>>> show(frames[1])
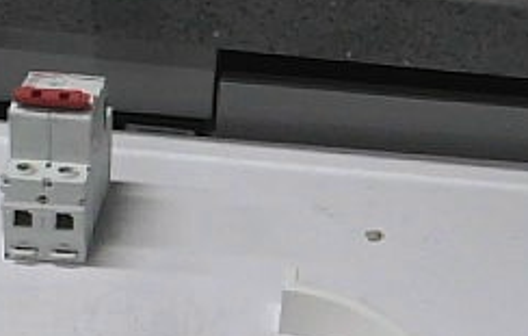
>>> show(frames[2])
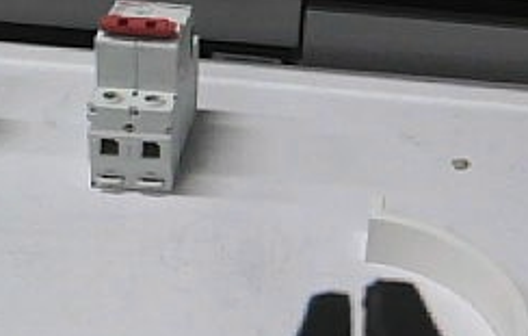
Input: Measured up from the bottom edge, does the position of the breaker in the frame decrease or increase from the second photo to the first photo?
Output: Decrease.
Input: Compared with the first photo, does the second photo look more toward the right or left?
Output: Left.
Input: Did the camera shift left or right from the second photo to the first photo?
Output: Right.
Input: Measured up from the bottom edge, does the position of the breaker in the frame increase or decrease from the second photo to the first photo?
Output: Decrease.
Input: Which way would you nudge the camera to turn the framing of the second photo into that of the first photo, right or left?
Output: Right.
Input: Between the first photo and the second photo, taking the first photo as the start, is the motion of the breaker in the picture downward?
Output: No.
